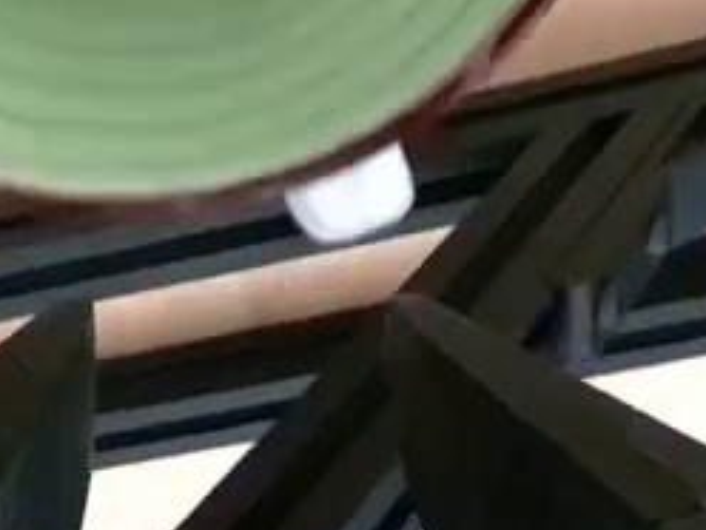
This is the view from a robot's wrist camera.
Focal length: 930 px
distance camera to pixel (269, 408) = 234 millimetres
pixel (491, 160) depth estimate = 197 millimetres
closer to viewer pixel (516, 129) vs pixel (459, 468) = pixel (459, 468)
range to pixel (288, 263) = 222 millimetres
